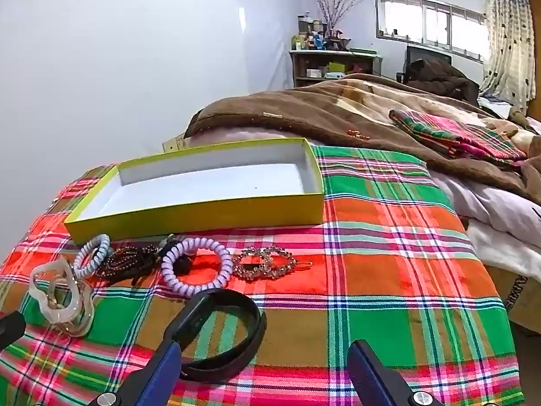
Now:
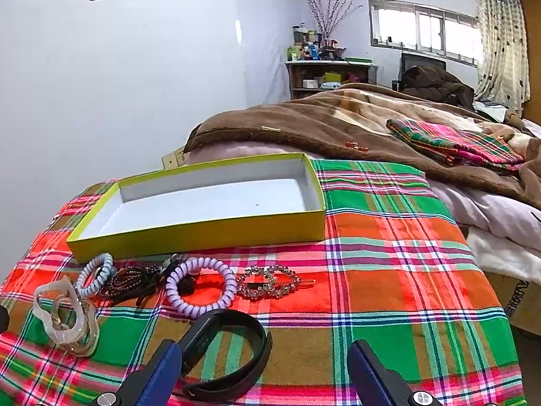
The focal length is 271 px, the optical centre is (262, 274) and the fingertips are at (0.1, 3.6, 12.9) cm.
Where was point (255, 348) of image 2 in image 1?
[249, 328]
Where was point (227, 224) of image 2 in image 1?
[225, 205]
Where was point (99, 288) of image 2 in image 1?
[96, 268]
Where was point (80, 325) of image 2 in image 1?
[75, 305]
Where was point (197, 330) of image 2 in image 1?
[191, 309]
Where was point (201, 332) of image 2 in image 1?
[195, 311]
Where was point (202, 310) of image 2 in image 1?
[197, 289]
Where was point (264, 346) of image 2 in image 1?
[258, 326]
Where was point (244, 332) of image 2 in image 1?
[238, 312]
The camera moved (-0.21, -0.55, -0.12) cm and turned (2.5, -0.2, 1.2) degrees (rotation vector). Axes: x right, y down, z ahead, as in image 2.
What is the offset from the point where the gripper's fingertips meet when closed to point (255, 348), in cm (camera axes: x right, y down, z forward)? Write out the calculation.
Same point in image 1: (249, 328)
Lens distortion: small
Without the rotation = (249, 328) rotated by (-2.5, 0.2, -1.2) degrees = (251, 341)
Shift in y = 341 - 348 = -7 px, too small to triangulate
Depth: about 17.3 cm
Right of the camera = (x - centre x) * depth / focal length = (255 - 262) * 17.3 / 271 = -0.4 cm
Down from the camera = (y - centre y) * depth / focal length = (348 - 274) * 17.3 / 271 = 4.7 cm
Offset = (right, down, depth) - fingertips = (-0.4, 4.7, 17.3) - (0.1, 3.6, 12.9) = (-0.5, 1.1, 4.4) cm
Between the fingers? no
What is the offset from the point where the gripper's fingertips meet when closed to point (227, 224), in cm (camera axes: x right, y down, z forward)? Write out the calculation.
Same point in image 1: (225, 205)
Lens distortion: small
Without the rotation = (225, 205) rotated by (-2.5, 0.2, -1.2) degrees = (225, 218)
Shift in y = 218 - 224 = -6 px, too small to triangulate
Depth: about 22.9 cm
Right of the camera: about -3.0 cm
Down from the camera: about -4.4 cm
Offset = (right, down, depth) - fingertips = (-3.0, -4.4, 22.9) - (0.1, 3.6, 12.9) = (-3.1, -8.0, 10.0) cm
Between the fingers? no
